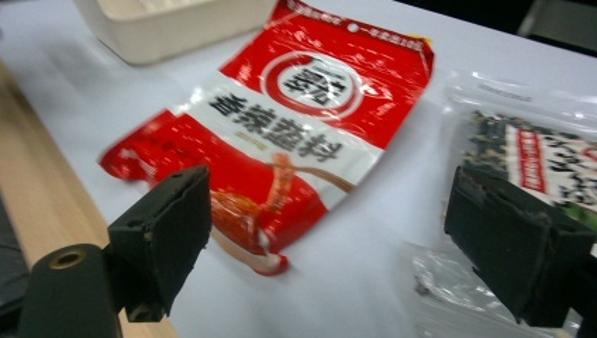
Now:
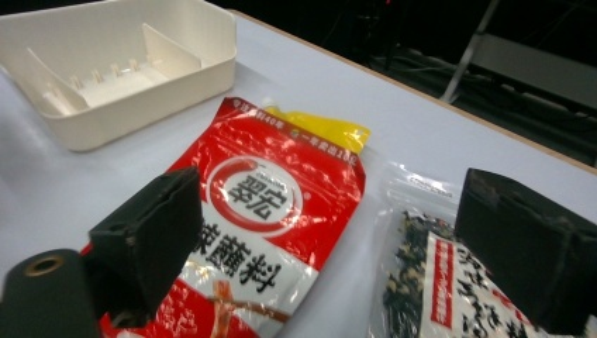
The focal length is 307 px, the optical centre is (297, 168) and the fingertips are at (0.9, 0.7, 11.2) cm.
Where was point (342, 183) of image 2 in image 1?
[408, 71]
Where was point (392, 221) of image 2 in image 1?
[461, 118]
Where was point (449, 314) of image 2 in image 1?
[543, 184]
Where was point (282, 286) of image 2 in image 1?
[344, 159]
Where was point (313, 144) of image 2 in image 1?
[374, 36]
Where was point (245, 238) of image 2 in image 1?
[303, 121]
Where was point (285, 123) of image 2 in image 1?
[342, 19]
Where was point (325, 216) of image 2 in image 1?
[390, 101]
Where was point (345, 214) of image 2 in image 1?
[411, 99]
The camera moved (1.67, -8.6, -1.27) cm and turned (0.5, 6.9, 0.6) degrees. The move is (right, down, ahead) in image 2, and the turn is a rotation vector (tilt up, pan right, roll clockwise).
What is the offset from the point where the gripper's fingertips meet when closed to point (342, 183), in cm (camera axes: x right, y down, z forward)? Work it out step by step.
Match in image 1: (408, 71)
Lens distortion: small
With the camera's turn undone = (408, 71) rotated by (-0.5, -6.9, -0.6) degrees = (367, 76)
Shift in y = 76 - 183 = -107 px
Pixels from centre = 76 - 168 = -92 px
Depth = (focal length * move down - pixels from centre * move ahead) / shift = (307 * (-8.6) - (-92) * (-1.27)) / (-107) = (-2640.2 - 116.84) / (-107) = -2757.04 / (-107) = 25.8 cm
Right of the camera = (x - centre x) * depth / focal length = (342 - 297) * 25.8 / 307 = 3.8 cm
Down from the camera = (y - centre y) * depth / focal length = (183 - 168) * 25.8 / 307 = 1.3 cm
From the fingertips = (right, down, depth) - fingertips = (3.8, 1.3, 25.8) - (0.9, 0.7, 11.2) = (2.9, 0.6, 14.6) cm
Between the fingers? no
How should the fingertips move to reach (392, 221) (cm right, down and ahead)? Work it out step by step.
Match in image 1: (461, 118)
Lens distortion: small
With the camera's turn undone = (461, 118) rotated by (-0.5, -6.9, -0.6) degrees = (415, 122)
Shift in y = 122 - 221 = -99 px
Pixels from centre = 122 - 168 = -46 px
Depth = (focal length * move down - pixels from centre * move ahead) / shift = (307 * (-8.6) - (-46) * (-1.27)) / (-99) = (-2640.2 - 58.42) / (-99) = -2698.62 / (-99) = 27.3 cm
Right of the camera = (x - centre x) * depth / focal length = (392 - 297) * 27.3 / 307 = 8.4 cm
Down from the camera = (y - centre y) * depth / focal length = (221 - 168) * 27.3 / 307 = 4.7 cm
From the fingertips = (right, down, depth) - fingertips = (8.4, 4.7, 27.3) - (0.9, 0.7, 11.2) = (7.5, 4.0, 16.1) cm
Between the fingers? no
